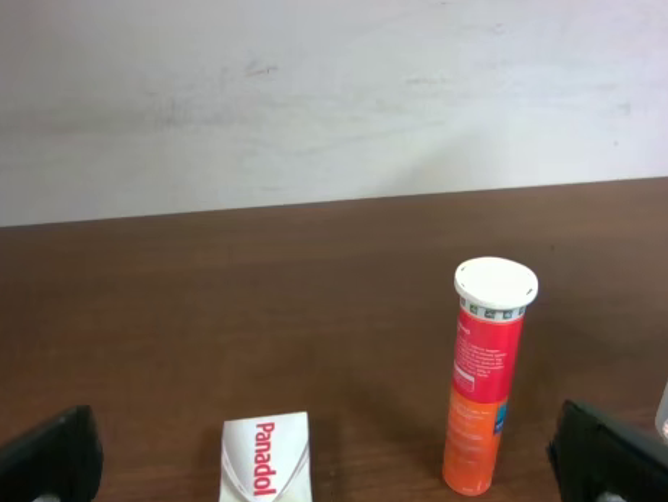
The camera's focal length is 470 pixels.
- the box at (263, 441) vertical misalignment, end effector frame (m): 0.134 down
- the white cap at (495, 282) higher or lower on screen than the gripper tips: higher
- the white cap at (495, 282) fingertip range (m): 0.129
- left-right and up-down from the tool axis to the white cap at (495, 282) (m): 0.071 right, 0.024 down
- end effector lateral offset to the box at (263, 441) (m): 0.037 left
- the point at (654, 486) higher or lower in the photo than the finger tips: lower
